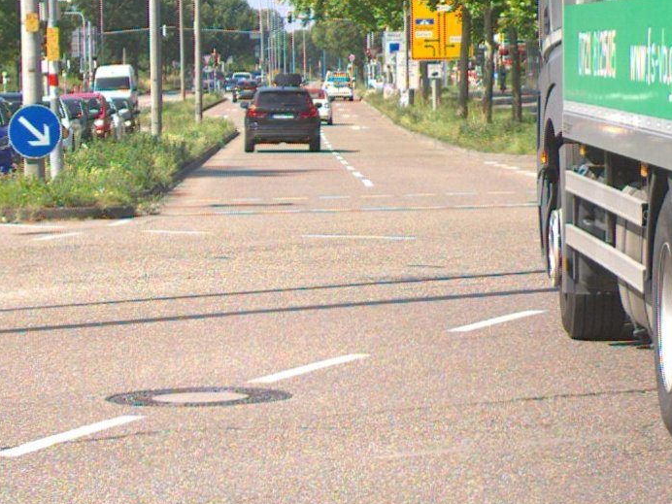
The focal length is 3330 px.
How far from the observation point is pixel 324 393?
1546 cm

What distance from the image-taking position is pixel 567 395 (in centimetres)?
1519

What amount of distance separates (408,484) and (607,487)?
76cm

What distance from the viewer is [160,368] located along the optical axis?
1687 cm

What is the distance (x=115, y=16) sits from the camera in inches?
1463

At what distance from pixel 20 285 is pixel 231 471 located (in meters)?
10.9

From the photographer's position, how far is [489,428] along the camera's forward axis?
13935 mm

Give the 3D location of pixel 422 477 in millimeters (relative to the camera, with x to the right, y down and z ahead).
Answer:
(324, 832, 12414)

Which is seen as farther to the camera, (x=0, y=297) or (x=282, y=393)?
(x=0, y=297)

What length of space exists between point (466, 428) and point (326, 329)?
5198 millimetres

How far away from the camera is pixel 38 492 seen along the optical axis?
481 inches

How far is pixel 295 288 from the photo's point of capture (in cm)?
2238

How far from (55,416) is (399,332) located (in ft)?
13.4

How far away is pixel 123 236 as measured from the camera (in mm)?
30115

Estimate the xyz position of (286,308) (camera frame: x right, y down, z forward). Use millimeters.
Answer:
(-302, 347, 20560)

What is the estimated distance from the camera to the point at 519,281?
22.4 meters

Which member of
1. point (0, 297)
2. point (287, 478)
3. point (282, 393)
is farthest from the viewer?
point (0, 297)

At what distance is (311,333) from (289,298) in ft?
9.24

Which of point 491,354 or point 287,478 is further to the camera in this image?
point 491,354

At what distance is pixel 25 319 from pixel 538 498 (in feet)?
29.3

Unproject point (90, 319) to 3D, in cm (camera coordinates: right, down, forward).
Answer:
(-149, 41, 2026)

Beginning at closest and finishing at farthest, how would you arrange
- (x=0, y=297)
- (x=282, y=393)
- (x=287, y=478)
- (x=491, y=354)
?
1. (x=287, y=478)
2. (x=282, y=393)
3. (x=491, y=354)
4. (x=0, y=297)
